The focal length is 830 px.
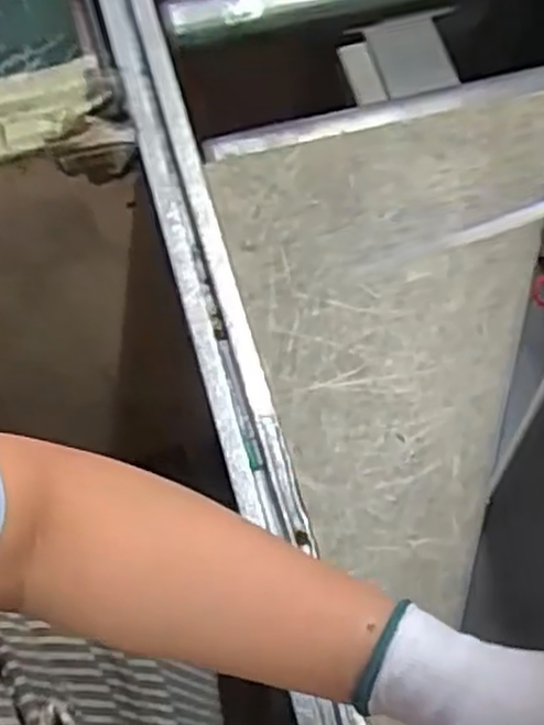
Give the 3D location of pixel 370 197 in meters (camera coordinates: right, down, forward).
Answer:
(0.076, -0.118, 0.636)

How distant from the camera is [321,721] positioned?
1.493ft

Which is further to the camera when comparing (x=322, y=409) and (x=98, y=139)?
(x=98, y=139)

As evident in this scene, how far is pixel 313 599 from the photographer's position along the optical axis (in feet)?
1.10

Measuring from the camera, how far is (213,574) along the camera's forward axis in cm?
34.4

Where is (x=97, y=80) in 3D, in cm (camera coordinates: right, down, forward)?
(-12.4, -20.2, 67.7)

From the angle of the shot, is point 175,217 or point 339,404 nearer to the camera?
point 339,404

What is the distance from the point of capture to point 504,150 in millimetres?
644

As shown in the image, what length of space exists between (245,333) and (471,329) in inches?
6.21

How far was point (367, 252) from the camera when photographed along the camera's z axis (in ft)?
1.99

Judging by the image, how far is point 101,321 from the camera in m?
0.83

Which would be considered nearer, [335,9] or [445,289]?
[445,289]

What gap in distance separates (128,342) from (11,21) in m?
0.28

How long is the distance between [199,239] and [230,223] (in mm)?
25

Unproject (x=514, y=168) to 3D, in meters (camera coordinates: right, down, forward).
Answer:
(0.183, -0.140, 0.629)

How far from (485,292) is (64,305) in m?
0.40

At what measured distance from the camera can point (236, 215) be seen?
24.87 inches

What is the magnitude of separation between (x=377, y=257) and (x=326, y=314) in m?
0.06

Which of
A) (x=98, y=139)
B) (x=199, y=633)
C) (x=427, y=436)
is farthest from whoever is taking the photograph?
(x=98, y=139)

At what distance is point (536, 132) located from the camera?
2.113 feet

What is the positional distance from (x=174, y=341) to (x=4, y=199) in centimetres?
21.1

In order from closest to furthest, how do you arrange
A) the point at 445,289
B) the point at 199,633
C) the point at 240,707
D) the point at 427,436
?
1. the point at 199,633
2. the point at 427,436
3. the point at 445,289
4. the point at 240,707

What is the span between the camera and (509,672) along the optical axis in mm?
305
